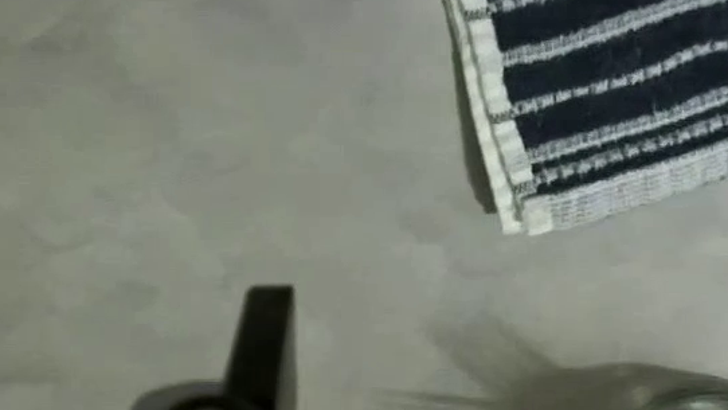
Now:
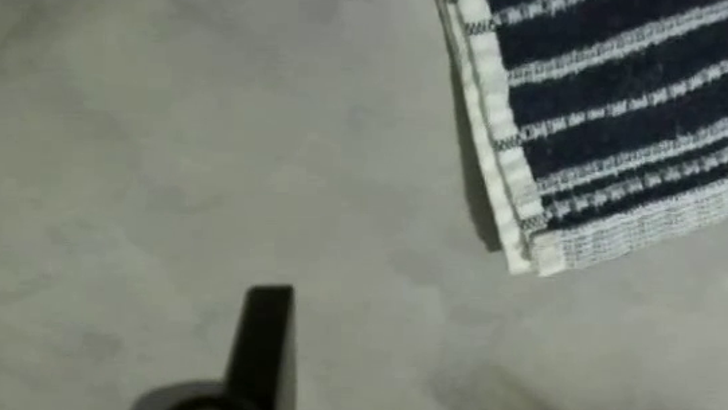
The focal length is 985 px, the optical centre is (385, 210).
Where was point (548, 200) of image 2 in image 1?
[538, 168]
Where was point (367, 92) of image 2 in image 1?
[377, 70]
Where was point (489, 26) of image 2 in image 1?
[486, 13]
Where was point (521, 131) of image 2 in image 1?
[514, 106]
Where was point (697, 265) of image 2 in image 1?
[674, 228]
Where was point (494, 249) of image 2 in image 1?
[490, 211]
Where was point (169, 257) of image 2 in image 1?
[200, 215]
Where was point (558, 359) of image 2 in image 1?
[548, 312]
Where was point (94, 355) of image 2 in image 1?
[132, 302]
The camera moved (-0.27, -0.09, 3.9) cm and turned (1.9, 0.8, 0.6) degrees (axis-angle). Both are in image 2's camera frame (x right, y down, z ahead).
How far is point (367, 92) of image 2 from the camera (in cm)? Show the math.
Match in image 1: (377, 70)
Lens distortion: small
With the camera's turn undone = (377, 70) rotated by (-1.9, -0.8, -0.6) degrees = (362, 103)
Parallax in y = 103 − 92 = 11 px
Pixels from centre = 103 − 210 = -107 px
Depth = (focal length × move down − pixels from centre × move ahead) / parallax = (985 × (-0.09) − (-107) × 3.9) / 11 = (-88.65 − (-417.3)) / 11 = 328.65 / 11 = 29.9 cm
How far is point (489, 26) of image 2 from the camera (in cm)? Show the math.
Match in image 1: (486, 13)
Lens distortion: small
With the camera's turn undone = (486, 13) rotated by (-1.9, -0.8, -0.6) degrees = (470, 46)
Parallax in y = 46 − 26 = 20 px
Pixels from centre = 46 − 210 = -164 px
Depth = (focal length × move down − pixels from centre × move ahead) / parallax = (985 × (-0.09) − (-164) × 3.9) / 20 = (-88.65 − (-639.6)) / 20 = 550.95 / 20 = 27.5 cm
